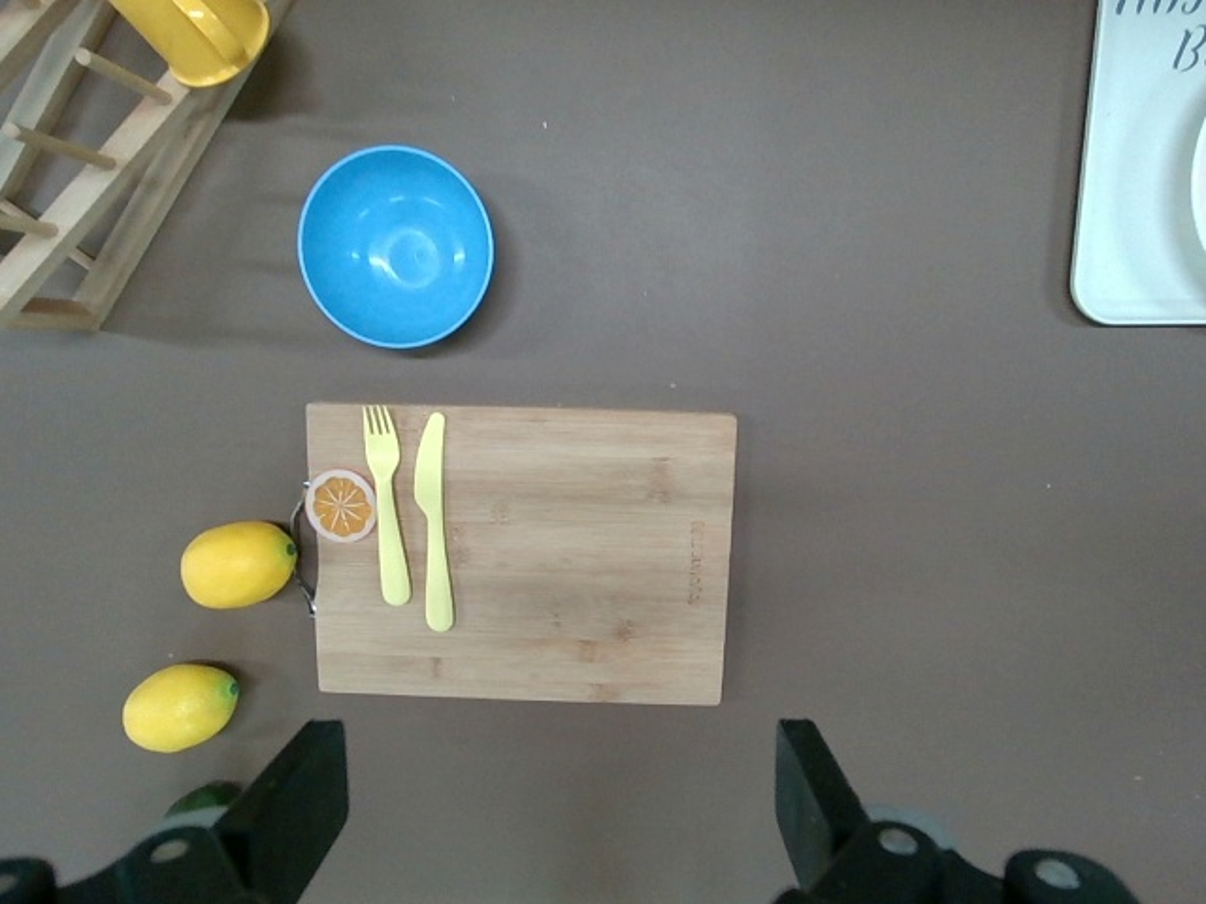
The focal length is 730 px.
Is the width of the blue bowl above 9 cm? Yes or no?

Yes

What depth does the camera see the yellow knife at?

56.4 cm

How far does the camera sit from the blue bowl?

53.6 cm

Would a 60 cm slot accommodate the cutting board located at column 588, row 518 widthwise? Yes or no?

Yes

